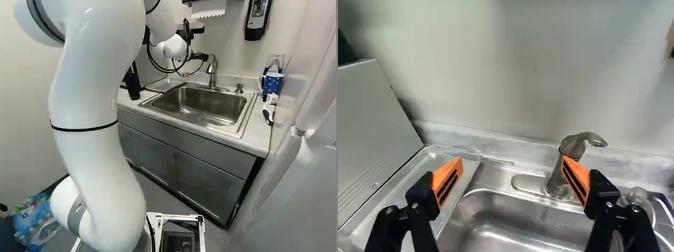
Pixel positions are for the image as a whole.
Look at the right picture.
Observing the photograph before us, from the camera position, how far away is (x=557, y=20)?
9.02 inches

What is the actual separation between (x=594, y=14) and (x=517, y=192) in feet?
1.43

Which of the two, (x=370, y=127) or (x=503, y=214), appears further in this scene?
(x=503, y=214)

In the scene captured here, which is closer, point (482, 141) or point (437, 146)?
point (482, 141)

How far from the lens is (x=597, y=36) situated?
0.23 metres

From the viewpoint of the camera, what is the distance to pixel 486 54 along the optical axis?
11.48 inches

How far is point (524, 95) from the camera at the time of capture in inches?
13.04

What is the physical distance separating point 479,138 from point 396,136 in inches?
9.56

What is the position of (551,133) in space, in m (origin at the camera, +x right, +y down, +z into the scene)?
(0.123, 0.006, 0.385)

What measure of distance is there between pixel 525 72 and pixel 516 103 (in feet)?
0.28

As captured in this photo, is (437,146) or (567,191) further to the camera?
(437,146)

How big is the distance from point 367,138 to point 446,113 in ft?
0.66

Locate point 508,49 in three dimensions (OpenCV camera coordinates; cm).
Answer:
(-0.7, -18.3, 27.6)

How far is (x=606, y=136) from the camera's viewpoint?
1.147 ft

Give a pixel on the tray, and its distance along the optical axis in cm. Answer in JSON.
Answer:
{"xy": [429, 167], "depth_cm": 43.2}

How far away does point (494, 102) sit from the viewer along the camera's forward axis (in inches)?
14.34

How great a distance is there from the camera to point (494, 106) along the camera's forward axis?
14.68 inches

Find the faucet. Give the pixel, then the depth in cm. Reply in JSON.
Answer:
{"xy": [556, 181], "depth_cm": 31.0}

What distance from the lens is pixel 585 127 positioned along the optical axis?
348 millimetres
